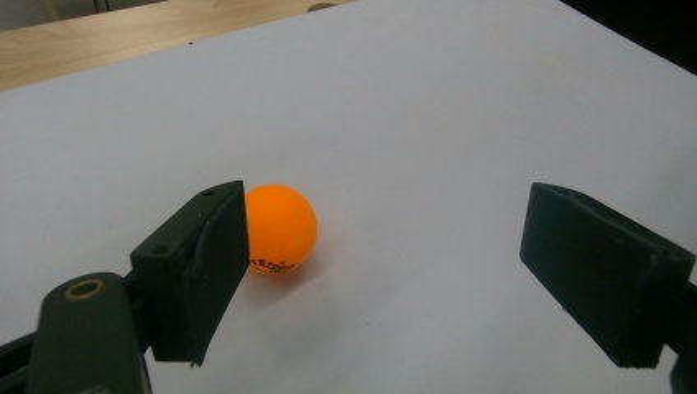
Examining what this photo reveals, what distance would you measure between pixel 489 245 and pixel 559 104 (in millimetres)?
166

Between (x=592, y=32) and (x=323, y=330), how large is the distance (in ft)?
1.355

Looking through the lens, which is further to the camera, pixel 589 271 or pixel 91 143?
pixel 91 143

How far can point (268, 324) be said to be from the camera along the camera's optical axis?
0.159 m

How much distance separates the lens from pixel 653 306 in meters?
0.066

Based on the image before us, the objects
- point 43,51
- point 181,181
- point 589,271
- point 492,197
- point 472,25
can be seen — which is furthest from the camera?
point 472,25

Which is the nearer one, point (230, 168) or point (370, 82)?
point (230, 168)

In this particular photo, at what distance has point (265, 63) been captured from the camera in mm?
265

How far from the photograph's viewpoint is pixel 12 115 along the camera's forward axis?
0.204m

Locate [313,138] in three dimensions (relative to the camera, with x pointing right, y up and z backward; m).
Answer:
(-0.023, 0.037, -0.228)

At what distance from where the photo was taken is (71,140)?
20.0cm

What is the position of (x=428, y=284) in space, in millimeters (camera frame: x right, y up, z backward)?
(40, -44, -181)

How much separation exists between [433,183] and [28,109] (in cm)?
24.5

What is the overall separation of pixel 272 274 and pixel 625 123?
30.3cm

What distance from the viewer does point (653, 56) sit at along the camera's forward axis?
359 mm

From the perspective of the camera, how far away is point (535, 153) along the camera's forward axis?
0.253m

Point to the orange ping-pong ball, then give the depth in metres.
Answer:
(280,227), 0.150 metres

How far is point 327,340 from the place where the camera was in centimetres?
15.9
